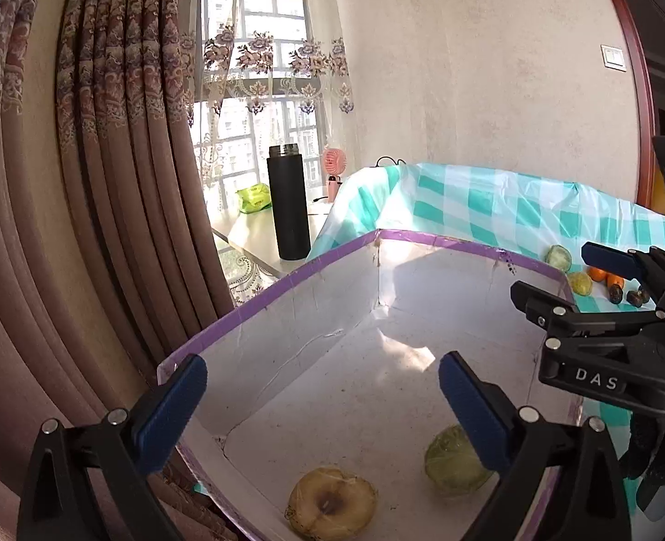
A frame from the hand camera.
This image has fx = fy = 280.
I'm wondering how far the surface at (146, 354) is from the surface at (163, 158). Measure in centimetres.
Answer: distance from the surface at (163, 158) to the surface at (146, 354) is roughly 56.1 centimetres
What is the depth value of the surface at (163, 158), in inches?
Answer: The range from the camera to the surface at (163, 158) is 22.0 inches.
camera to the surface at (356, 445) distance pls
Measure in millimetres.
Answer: Along the camera's viewing axis, the surface at (356, 445) is 224 millimetres out.
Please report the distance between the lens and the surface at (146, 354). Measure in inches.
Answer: The depth of the surface at (146, 354) is 27.3 inches.
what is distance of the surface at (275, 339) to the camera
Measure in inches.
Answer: The distance between the lens and the surface at (275, 339) is 10.8 inches.
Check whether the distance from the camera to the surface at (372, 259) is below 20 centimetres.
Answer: no
